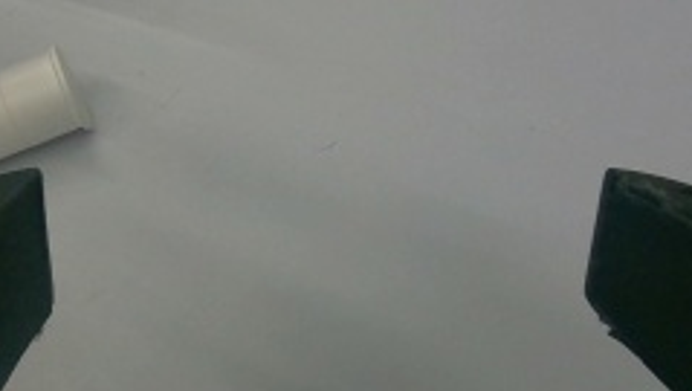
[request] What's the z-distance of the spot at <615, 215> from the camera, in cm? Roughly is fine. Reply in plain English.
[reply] The distance between the lens and the spot at <615, 215> is 9 centimetres.
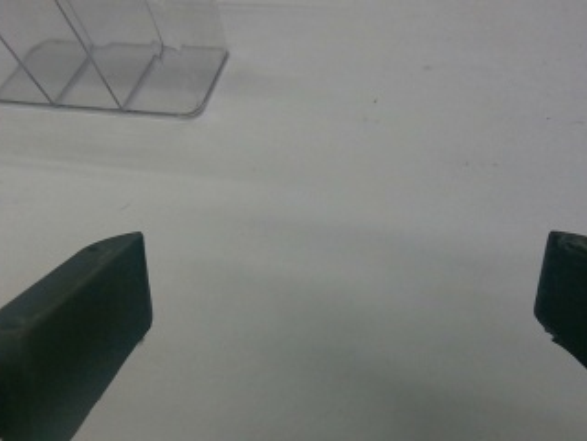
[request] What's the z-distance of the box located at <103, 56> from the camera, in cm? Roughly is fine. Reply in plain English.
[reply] The distance between the lens and the box located at <103, 56> is 19 centimetres.
